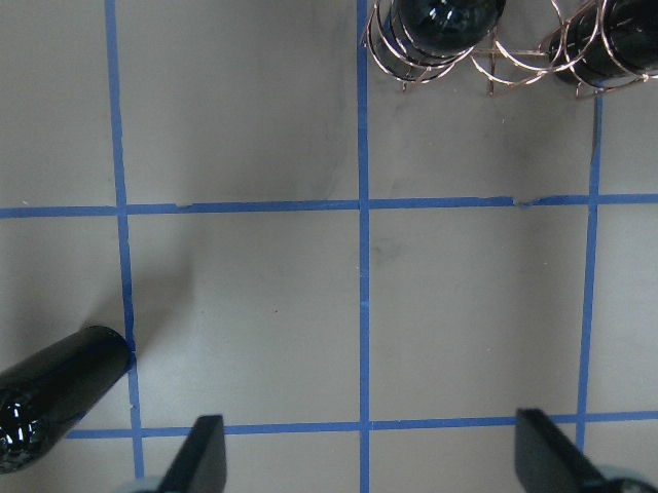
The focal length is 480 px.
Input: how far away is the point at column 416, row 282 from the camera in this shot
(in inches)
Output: Somewhere near 20 inches.
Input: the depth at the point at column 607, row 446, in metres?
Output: I'd estimate 0.53 metres.
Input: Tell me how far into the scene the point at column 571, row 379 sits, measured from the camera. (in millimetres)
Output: Close to 520 millimetres.
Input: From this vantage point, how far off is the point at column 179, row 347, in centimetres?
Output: It's 50 centimetres away.
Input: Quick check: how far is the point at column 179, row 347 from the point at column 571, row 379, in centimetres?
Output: roughly 42 centimetres
